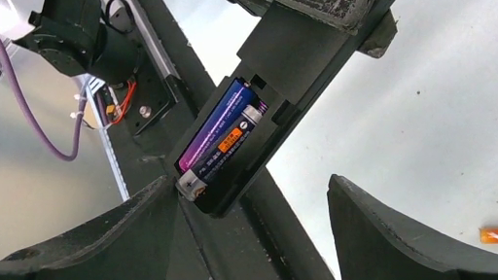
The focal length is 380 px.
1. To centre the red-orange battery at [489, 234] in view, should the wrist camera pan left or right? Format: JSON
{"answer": "right"}
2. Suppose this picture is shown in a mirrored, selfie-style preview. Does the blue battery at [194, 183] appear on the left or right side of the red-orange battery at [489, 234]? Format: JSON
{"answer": "right"}
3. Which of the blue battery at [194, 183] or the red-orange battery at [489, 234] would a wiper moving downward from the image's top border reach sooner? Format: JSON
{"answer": "the blue battery"}
